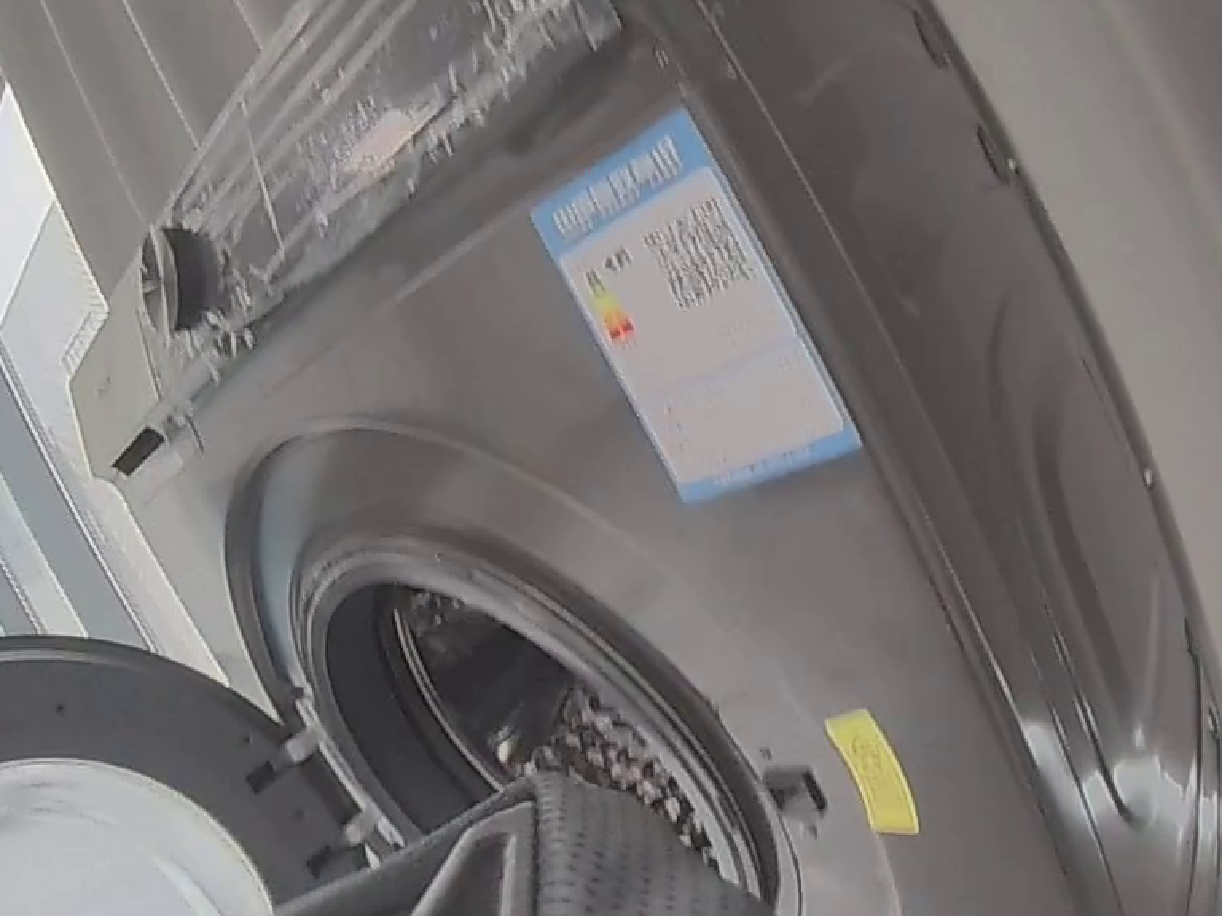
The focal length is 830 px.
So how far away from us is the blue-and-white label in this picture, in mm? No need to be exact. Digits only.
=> 246
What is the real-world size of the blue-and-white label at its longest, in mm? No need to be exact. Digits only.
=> 109
